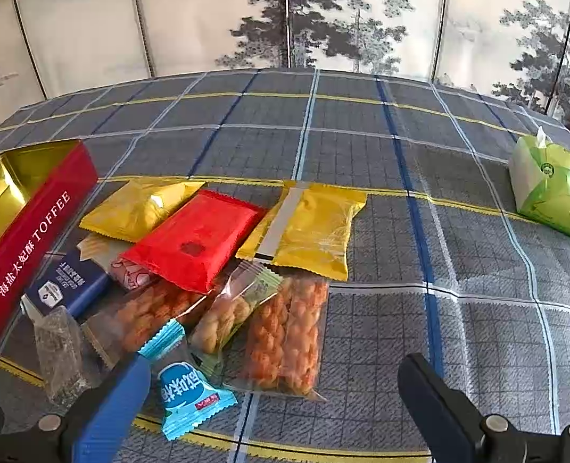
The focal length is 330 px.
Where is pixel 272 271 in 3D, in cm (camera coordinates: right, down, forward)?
(-0.8, 2.4, 19.5)

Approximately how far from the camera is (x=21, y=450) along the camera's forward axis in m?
0.04

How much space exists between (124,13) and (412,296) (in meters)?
1.18

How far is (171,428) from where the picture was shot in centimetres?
14.0

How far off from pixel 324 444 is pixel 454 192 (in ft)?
0.84

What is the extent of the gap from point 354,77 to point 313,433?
53.9 cm

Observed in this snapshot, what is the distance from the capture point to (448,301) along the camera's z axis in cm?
20.2

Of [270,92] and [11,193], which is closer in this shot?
[11,193]

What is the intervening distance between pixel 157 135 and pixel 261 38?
2.324 ft

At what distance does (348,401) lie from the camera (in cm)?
16.0

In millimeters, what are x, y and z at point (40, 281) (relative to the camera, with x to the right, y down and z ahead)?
(-191, 35, 201)

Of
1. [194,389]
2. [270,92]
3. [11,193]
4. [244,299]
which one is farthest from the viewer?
[270,92]

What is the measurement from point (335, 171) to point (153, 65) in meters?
1.01

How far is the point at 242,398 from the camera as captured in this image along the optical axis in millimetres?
163

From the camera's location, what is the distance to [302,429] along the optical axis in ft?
0.49

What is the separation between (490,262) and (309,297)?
157 millimetres

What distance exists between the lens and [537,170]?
9.61 inches

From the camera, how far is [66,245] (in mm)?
250

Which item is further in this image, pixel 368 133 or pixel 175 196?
pixel 368 133

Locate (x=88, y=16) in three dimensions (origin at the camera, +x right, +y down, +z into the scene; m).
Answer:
(-0.671, -0.780, 0.808)

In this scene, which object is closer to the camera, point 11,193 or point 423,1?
point 11,193

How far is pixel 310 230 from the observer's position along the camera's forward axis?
0.23 metres

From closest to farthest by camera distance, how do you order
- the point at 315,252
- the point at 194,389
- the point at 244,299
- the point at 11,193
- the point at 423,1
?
the point at 194,389
the point at 244,299
the point at 315,252
the point at 11,193
the point at 423,1
